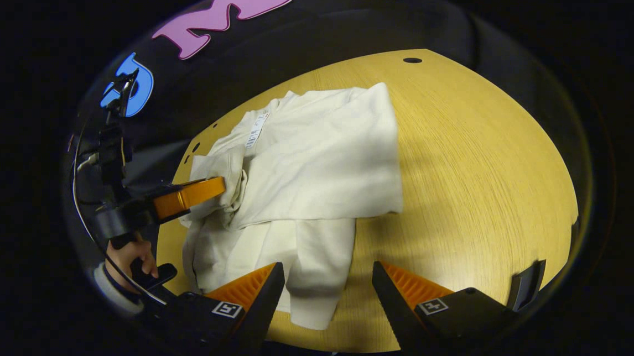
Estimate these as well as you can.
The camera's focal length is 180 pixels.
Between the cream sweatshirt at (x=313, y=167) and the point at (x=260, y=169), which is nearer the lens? cream sweatshirt at (x=313, y=167)
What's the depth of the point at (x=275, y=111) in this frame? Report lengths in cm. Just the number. 40.2
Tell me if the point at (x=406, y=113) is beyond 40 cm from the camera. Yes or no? No.
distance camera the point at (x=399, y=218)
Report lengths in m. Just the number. 0.166
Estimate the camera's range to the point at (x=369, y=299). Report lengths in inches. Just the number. 5.2
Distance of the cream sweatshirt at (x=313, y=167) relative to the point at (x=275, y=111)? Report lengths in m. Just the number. 0.263
